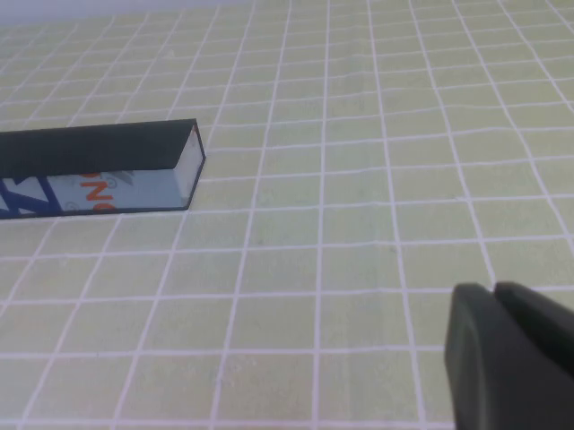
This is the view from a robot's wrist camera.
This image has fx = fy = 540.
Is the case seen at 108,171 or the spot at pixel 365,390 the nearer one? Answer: spot at pixel 365,390
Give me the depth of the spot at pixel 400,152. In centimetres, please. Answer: 40.3
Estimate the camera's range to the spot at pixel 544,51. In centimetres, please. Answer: 50.2
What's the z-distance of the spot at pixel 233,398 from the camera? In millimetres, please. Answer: 263
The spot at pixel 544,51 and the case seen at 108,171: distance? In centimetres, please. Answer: 40.0
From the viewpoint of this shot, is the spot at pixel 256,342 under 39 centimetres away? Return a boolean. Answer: true
